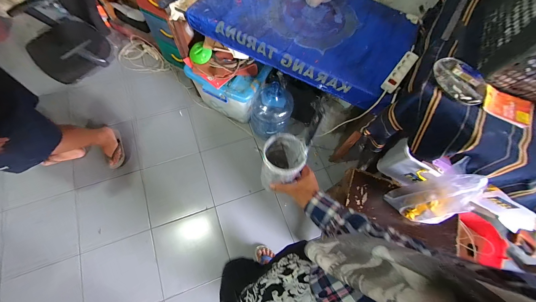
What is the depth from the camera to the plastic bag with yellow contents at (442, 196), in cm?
91.9
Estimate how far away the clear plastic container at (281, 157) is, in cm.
58.4
